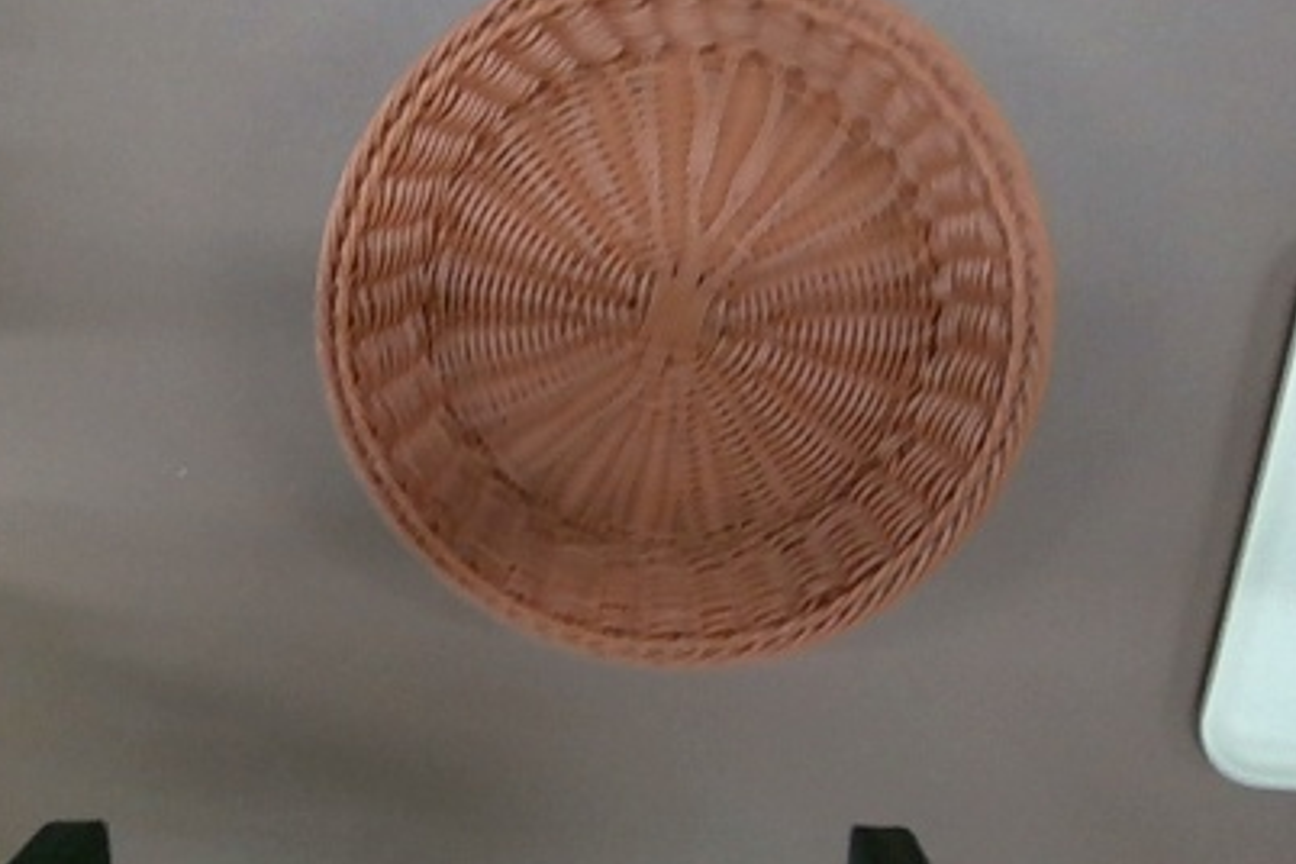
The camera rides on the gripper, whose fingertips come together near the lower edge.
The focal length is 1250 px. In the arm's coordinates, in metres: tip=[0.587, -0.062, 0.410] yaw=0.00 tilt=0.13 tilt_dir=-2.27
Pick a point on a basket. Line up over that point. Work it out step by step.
Basket: at (685, 330)
Going straight down, the gripper lands at: (622, 329)
Error right in the image ≈ 0.027 m
Error up in the image ≈ -0.001 m
Image right, in the arm's axes = (cos(yaw), sin(yaw)) = (cos(0.00), sin(0.00)) = (1.000, 0.000)
Image up, in the arm's axes = (-sin(yaw), cos(yaw)) = (0.000, 1.000)
Move = error right * image right + error up * image up = 0.027 * (1.000, 0.000) + (-0.001) * (0.000, 1.000) = (0.027, -0.001) m
Goal = tip + move = (0.587, -0.062) + (0.027, -0.001) = (0.614, -0.063) m
Distance to move = sqrt(0.027^2 + (-0.001)^2) = 0.027 m
Lined up before the move (within 0.02 m)? 0.027 >= 0.02, so no
